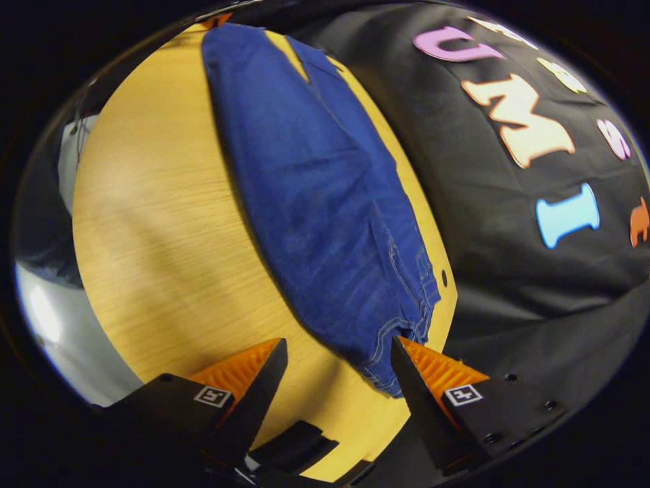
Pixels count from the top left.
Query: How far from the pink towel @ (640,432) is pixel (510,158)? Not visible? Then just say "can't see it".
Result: can't see it
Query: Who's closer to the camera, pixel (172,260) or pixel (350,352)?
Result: pixel (172,260)
